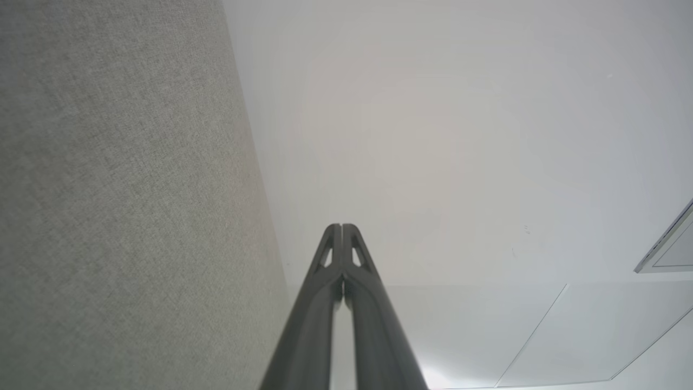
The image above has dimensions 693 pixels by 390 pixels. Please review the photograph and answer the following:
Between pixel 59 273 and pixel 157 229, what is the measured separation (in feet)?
0.210

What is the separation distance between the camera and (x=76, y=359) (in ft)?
0.415

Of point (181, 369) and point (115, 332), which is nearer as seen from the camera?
point (115, 332)

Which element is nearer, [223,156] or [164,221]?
[164,221]

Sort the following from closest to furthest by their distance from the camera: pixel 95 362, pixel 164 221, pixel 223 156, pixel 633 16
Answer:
pixel 95 362, pixel 164 221, pixel 223 156, pixel 633 16

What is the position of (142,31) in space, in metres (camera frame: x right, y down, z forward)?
(-0.135, -0.102, 0.168)

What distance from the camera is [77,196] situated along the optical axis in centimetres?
12.8

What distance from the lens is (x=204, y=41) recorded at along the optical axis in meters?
0.246

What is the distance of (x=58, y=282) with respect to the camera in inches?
4.69

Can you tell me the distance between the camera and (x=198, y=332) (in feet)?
0.753

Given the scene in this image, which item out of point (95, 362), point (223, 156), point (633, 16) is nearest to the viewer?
point (95, 362)

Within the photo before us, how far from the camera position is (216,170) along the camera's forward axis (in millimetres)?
261

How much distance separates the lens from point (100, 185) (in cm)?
14.1

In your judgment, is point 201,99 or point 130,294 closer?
point 130,294

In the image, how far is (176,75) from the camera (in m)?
0.203

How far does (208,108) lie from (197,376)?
0.796 feet

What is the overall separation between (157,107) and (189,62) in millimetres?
63

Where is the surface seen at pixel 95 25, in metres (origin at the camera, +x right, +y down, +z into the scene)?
(-0.136, -0.087, 0.135)

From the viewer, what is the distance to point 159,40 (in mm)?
185

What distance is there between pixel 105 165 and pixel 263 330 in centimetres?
33.9

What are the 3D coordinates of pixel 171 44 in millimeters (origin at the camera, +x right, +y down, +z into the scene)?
(-134, -109, 199)

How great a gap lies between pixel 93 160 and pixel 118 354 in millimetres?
116

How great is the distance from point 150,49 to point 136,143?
68 millimetres
